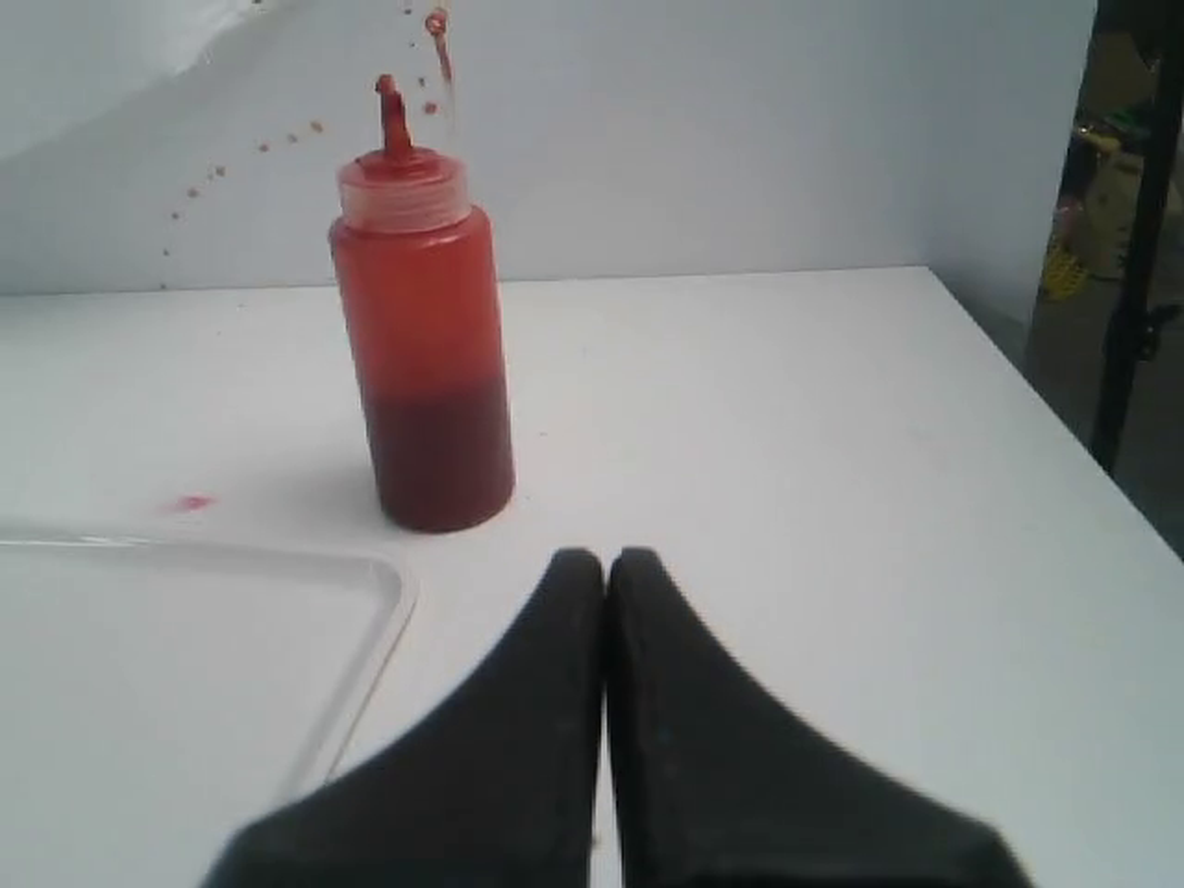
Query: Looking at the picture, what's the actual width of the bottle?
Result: approx. 2.7 inches
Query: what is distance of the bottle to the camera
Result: approx. 15.7 inches
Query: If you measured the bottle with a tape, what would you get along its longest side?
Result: approx. 8.3 inches
